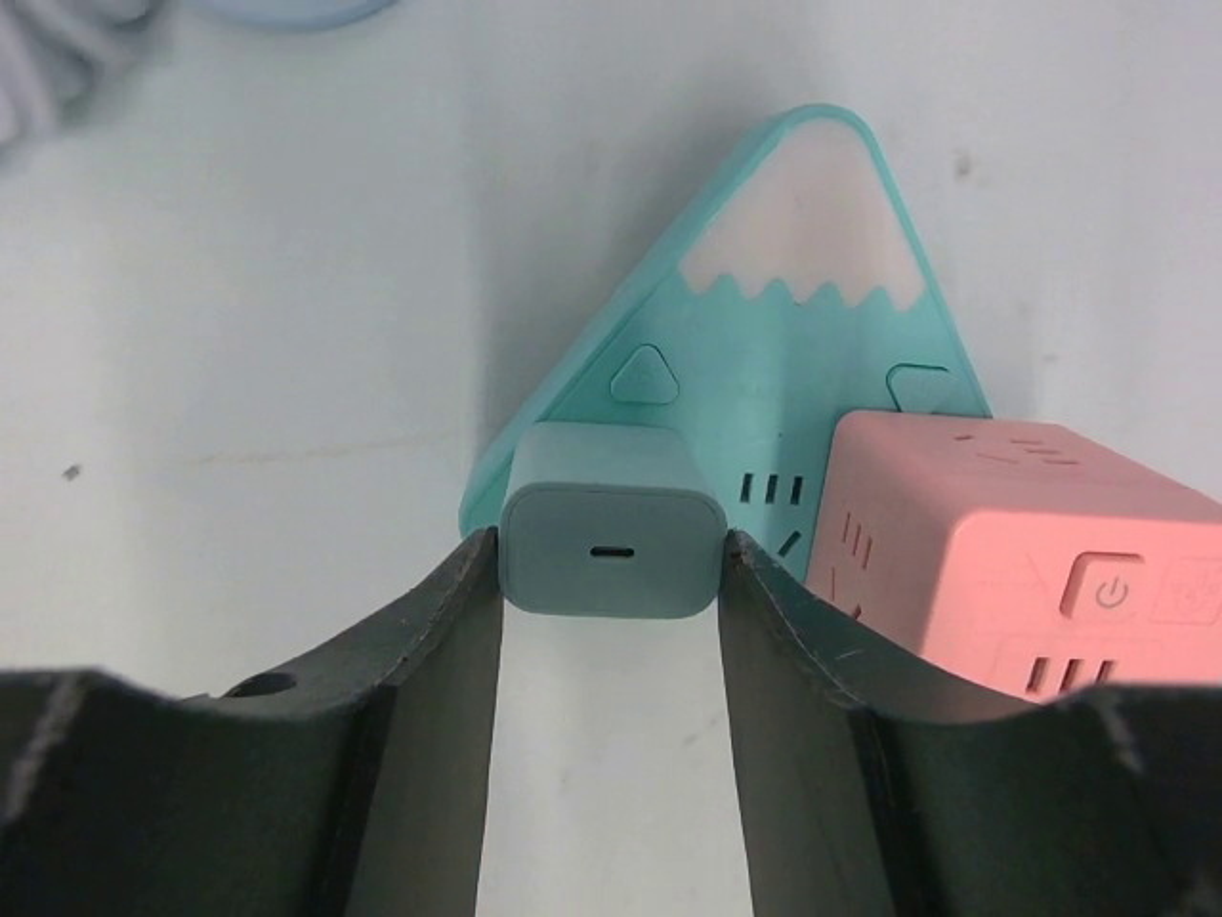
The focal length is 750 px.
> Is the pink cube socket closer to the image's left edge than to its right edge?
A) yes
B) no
B)
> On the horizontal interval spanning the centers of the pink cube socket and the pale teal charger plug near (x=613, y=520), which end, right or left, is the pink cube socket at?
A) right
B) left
A)
